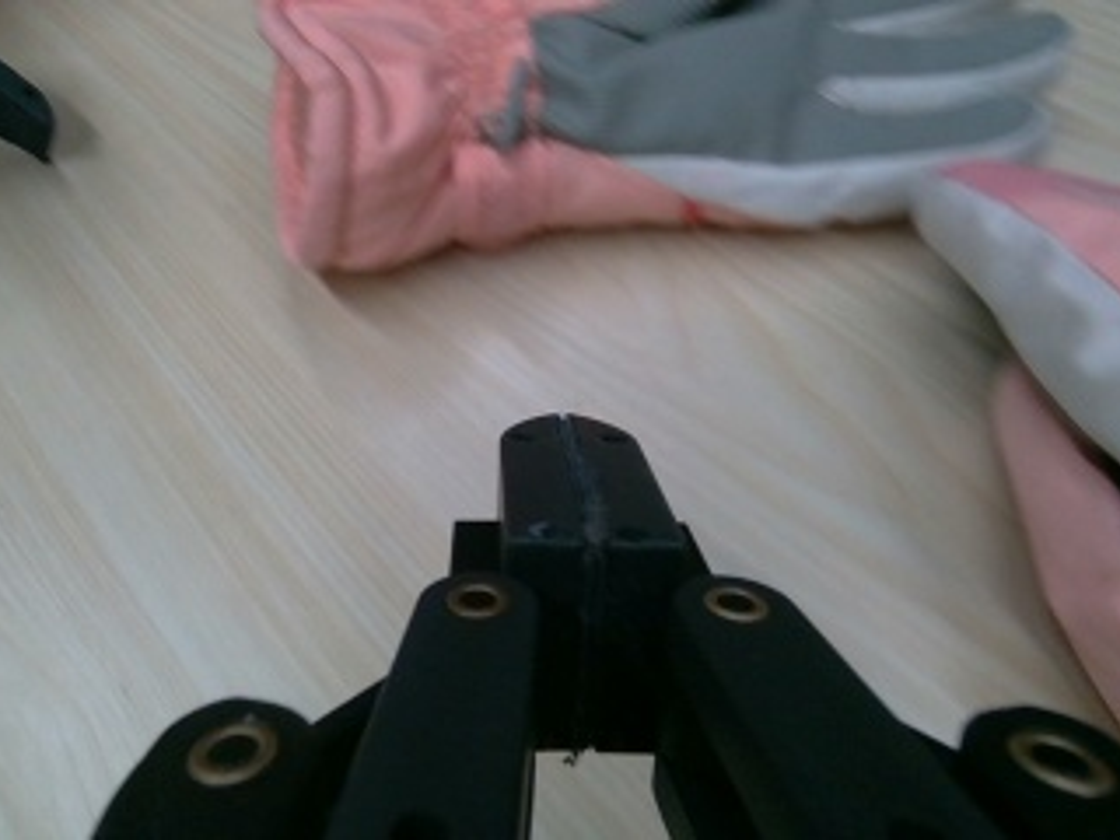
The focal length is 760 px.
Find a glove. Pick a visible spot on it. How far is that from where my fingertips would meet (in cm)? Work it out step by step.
Where the fingertips would meet: at (544, 478), depth: about 11.2 cm
Glove: at (495, 120), depth: about 17.2 cm
Forward = object depth - fingertip depth = 17.2 - 11.2 = 6.0 cm
Right of the fingertips: about -0.6 cm
Down from the fingertips: about -7.7 cm
Distance = sqrt(forward^2 + right^2 + down^2) = sqrt(6.0^2 + (-0.6)^2 + (-7.7)^2) = 9.8 cm
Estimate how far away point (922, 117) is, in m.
0.180
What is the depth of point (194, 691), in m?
0.152
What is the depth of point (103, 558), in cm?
16.9
